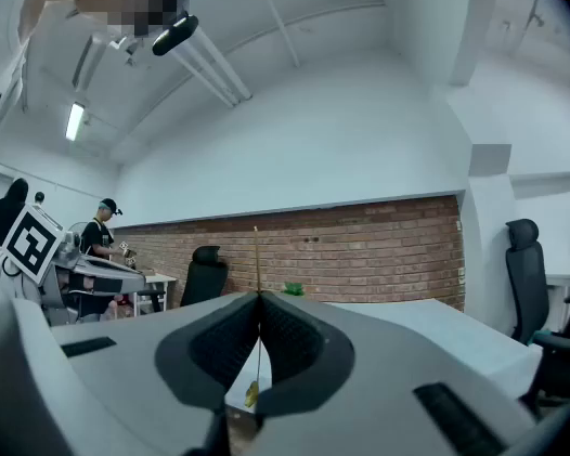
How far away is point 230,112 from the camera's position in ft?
5.121

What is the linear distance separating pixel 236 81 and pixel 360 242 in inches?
75.22

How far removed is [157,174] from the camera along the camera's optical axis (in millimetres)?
1898

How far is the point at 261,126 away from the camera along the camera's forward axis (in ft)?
4.455

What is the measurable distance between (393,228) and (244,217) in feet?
3.852

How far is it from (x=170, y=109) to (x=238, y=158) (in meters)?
1.770

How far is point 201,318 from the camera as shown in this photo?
0.226ft

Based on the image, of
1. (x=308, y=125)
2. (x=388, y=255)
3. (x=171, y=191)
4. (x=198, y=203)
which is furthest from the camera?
(x=171, y=191)

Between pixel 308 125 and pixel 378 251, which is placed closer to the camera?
pixel 378 251

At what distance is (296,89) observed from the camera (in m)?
1.297

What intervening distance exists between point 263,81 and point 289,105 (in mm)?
660

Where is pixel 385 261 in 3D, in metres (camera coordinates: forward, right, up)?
(1.017, 0.663, -0.230)

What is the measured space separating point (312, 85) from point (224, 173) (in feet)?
4.045

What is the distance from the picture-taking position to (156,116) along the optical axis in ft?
5.900

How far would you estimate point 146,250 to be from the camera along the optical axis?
1911 millimetres

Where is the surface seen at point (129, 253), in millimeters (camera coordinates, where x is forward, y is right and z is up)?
(1213, -1525, -304)

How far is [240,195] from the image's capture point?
1314 mm

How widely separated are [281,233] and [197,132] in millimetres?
1712

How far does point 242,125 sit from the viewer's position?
57.16 inches

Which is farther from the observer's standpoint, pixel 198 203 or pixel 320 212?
pixel 198 203

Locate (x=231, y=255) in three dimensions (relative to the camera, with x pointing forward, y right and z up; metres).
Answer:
(1.411, -0.474, -0.249)

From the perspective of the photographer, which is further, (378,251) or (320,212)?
(320,212)

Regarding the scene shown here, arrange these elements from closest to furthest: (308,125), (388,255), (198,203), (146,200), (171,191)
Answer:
(388,255) < (308,125) < (198,203) < (171,191) < (146,200)
